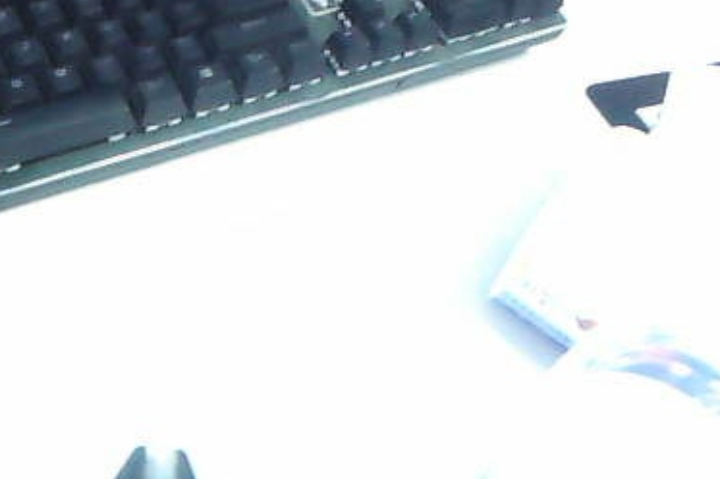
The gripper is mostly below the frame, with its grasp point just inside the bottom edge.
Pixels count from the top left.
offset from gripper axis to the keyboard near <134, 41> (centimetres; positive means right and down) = -4.3, 8.4
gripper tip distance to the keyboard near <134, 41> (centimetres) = 30.7
